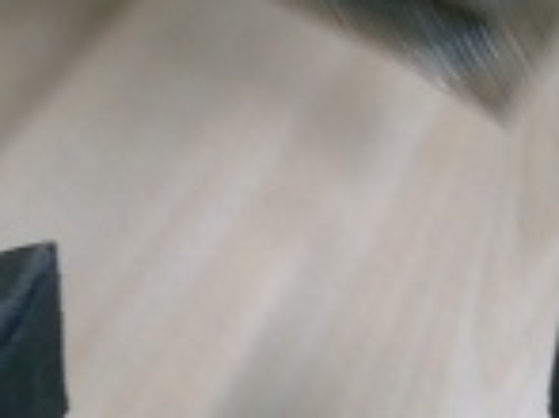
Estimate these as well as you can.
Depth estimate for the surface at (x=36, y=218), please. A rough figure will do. 19 cm
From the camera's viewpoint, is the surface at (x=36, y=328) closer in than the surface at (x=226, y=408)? yes
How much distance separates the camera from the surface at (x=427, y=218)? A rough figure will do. 21 cm
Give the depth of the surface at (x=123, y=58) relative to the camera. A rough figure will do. 22 cm
